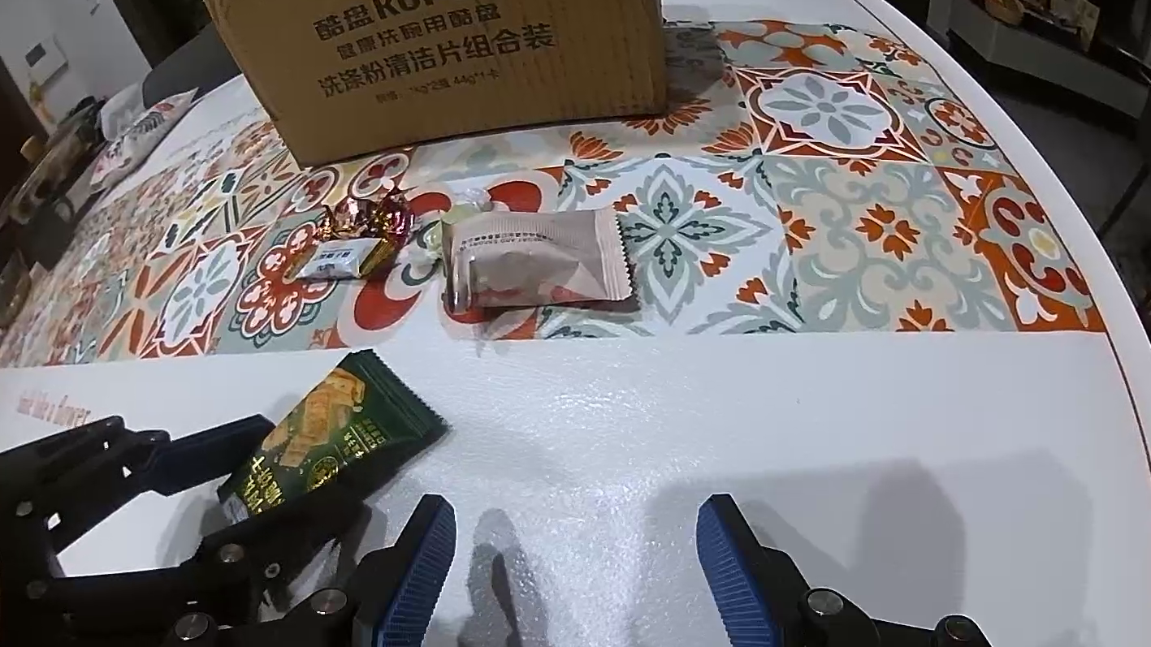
Physically, the pale pink packet at (537, 269) is about six centimetres in length.
The distance between the lens and the patterned cloth at (854, 216) is seventeen centimetres.
The pale pink packet at (537, 269) has a depth from the camera of sixteen centimetres.
